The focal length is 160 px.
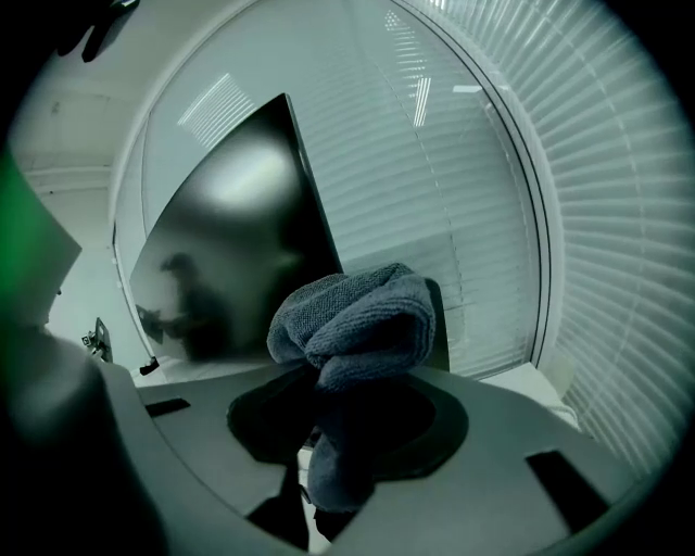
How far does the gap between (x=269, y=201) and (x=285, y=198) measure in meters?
0.01

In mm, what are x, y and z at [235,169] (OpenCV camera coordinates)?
(-96, -91, 109)

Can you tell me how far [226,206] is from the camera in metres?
0.12

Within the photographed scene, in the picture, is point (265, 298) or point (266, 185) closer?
point (266, 185)

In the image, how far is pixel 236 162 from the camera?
10.7 centimetres

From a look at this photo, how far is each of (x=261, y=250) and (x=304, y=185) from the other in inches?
2.45

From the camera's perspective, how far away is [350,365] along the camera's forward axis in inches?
2.77

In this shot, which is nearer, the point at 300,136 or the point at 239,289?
the point at 300,136

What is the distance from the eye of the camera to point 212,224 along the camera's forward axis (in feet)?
0.41

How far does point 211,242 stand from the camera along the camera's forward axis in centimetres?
13.0

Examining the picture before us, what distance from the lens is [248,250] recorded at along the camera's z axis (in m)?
0.13

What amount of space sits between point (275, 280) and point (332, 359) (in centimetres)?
8.0

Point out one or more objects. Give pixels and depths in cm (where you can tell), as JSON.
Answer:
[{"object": "dark screen", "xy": [228, 261], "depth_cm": 12.9}, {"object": "cloth", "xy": [353, 314]}]

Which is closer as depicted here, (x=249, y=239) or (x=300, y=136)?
(x=300, y=136)

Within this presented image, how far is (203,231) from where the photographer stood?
0.426ft

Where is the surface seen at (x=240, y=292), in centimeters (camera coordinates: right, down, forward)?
(-9.7, 1.5, 13.3)

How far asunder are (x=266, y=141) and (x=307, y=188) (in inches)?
2.31

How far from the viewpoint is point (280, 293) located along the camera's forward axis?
0.13m
